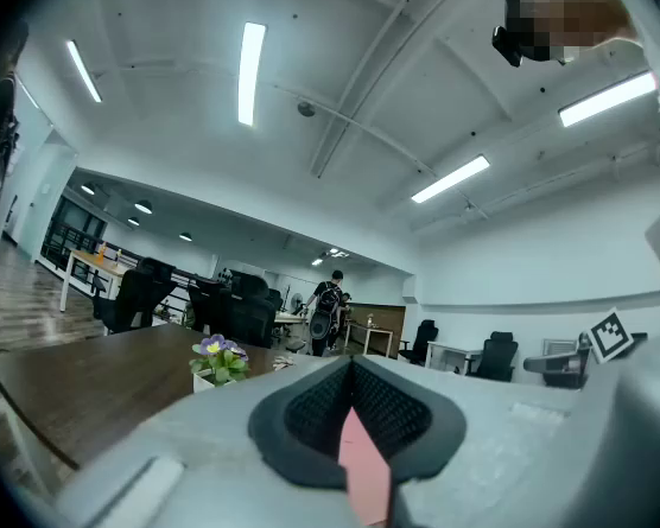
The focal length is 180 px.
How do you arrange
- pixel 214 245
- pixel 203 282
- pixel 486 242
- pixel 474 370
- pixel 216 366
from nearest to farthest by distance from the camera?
pixel 216 366 < pixel 203 282 < pixel 474 370 < pixel 486 242 < pixel 214 245

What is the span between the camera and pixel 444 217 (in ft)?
9.757

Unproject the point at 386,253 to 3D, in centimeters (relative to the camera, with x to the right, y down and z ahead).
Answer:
(116.3, -22.1, 356.6)

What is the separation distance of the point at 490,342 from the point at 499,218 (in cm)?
204.3

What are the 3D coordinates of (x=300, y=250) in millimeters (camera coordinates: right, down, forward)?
(-833, -372, 5071)

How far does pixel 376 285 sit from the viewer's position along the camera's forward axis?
525.9cm

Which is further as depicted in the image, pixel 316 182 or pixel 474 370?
pixel 316 182

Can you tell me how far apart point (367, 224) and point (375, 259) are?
2.370ft

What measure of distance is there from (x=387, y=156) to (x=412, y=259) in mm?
2290

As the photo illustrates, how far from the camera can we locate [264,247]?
4795 millimetres

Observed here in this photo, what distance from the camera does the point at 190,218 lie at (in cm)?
435.9

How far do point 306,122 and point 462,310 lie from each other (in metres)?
4.062

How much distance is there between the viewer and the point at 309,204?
10.369ft

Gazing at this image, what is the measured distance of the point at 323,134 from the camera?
232.5cm

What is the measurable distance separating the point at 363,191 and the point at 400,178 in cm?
85.4

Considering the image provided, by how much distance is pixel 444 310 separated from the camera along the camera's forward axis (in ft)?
9.897

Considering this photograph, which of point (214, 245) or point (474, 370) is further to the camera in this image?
point (214, 245)

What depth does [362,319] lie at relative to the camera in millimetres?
5455

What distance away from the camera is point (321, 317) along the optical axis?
267.7 cm

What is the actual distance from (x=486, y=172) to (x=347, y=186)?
8.201ft

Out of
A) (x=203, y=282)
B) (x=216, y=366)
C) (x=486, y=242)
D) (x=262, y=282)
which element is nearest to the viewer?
(x=216, y=366)

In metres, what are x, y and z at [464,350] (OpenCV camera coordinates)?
(1.903, 1.257, 2.008)
